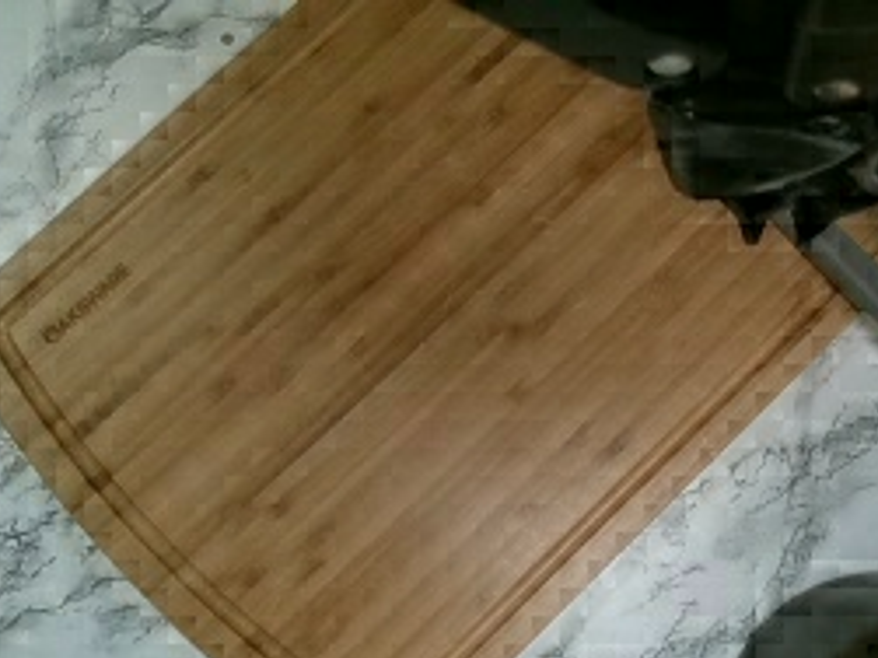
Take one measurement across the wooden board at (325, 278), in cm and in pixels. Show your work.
Actual span ≈ 29.4 cm
Endpoints: (168, 121), (608, 561)
Span in pixels = √((608 − 168)² + (561 − 121)²) = 622 px
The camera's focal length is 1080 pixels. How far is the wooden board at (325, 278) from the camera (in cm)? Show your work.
Depth = focal length × actual span / span in pixels = 1080 × 29.4 / 622 = 51.0 cm
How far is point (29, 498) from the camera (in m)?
0.49
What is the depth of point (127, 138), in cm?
51.2
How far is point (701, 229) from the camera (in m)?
0.52
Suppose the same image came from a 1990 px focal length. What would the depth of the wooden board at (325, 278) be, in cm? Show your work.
Depth = focal length × actual span / span in pixels = 1990 × 29.4 / 622 = 94.1 cm
